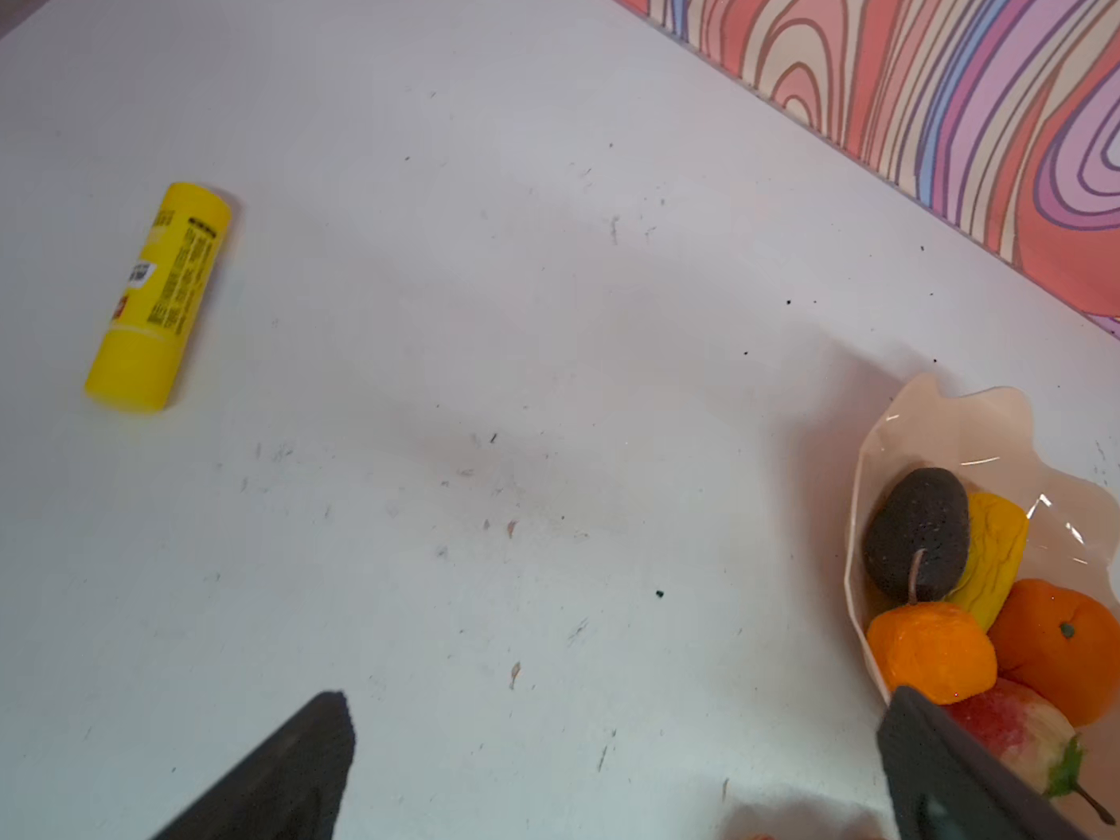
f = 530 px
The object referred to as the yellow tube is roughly 99 millimeters long.
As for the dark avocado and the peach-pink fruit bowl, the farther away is the peach-pink fruit bowl.
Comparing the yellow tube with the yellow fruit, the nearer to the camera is the yellow tube.
